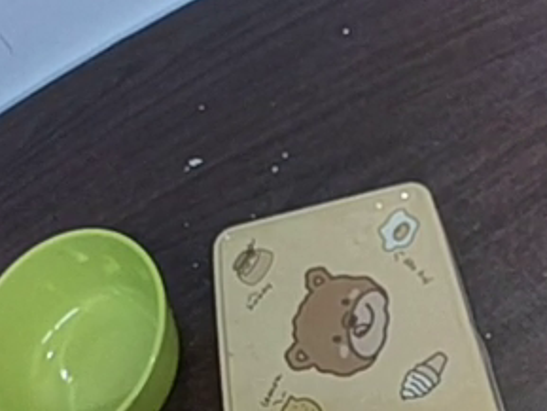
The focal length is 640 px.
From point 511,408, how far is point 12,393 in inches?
9.30

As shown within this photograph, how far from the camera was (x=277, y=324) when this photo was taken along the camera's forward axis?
0.296 metres

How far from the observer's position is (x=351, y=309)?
29.0cm

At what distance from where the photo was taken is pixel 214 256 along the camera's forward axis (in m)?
0.328

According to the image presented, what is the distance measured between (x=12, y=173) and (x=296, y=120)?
0.722 feet

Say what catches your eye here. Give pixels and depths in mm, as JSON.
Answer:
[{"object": "bear-printed lid", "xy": [364, 393], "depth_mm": 263}]

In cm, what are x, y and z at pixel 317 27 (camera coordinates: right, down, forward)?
(2.9, -12.6, 43.9)

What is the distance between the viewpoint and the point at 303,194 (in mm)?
353

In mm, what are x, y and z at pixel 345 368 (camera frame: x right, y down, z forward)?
(30, 72, 273)

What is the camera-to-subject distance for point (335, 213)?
32.4 cm

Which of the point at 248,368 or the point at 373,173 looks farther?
the point at 373,173

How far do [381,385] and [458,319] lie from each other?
1.75 inches

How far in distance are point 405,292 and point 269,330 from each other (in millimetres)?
66

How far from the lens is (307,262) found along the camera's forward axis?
31.2cm

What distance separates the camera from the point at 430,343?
0.265 metres

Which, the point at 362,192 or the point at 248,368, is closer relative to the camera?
the point at 248,368

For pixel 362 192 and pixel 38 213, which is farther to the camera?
pixel 38 213

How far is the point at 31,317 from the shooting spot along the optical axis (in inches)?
12.58
